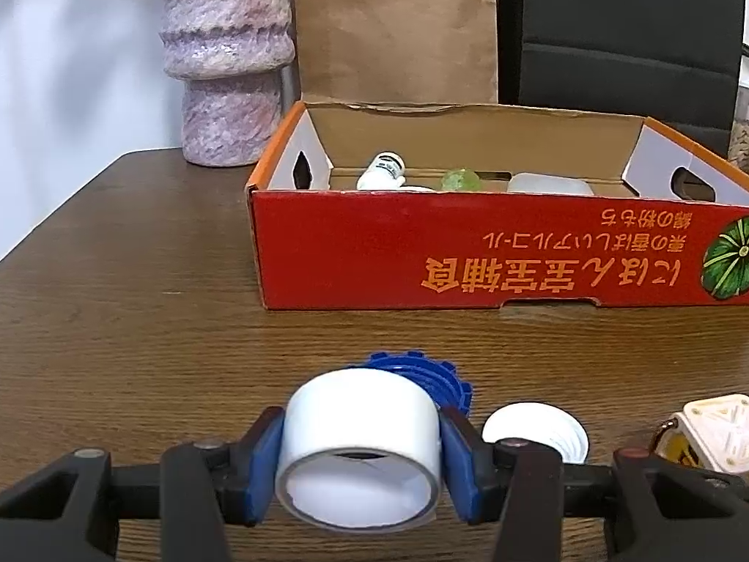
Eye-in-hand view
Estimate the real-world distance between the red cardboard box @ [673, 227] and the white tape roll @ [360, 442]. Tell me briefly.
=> Somewhere around 237 millimeters.
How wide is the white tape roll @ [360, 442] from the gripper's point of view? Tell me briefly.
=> Best guess: 38 millimeters.
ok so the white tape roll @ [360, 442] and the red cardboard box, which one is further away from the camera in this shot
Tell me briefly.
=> Looks like the red cardboard box.
